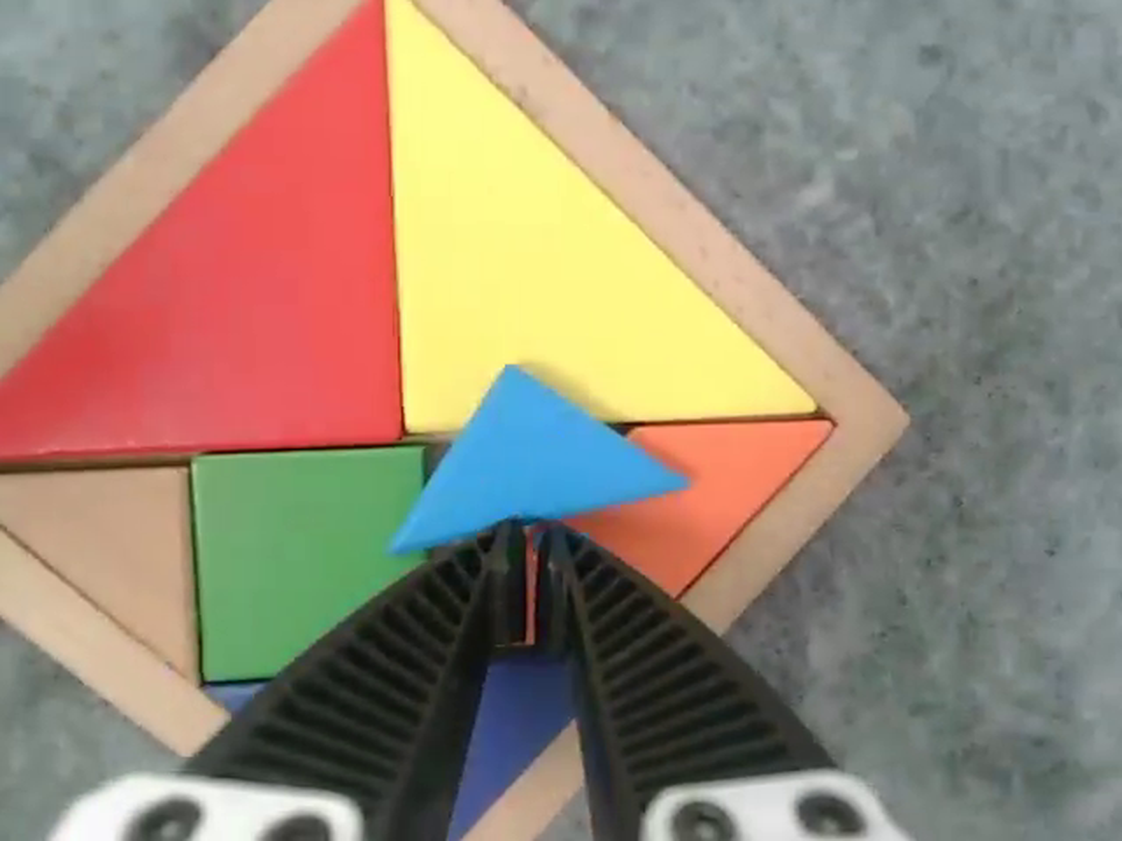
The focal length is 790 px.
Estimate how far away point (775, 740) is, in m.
0.084
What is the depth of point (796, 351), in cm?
13.7
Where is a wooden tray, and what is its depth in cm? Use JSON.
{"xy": [873, 421], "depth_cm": 13.9}
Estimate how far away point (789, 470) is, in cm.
13.9
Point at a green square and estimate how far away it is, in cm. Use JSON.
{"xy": [309, 552], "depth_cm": 13.1}
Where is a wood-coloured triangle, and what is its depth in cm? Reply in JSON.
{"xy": [99, 545], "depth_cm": 12.8}
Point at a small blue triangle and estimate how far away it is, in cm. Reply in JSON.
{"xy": [526, 458], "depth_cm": 13.1}
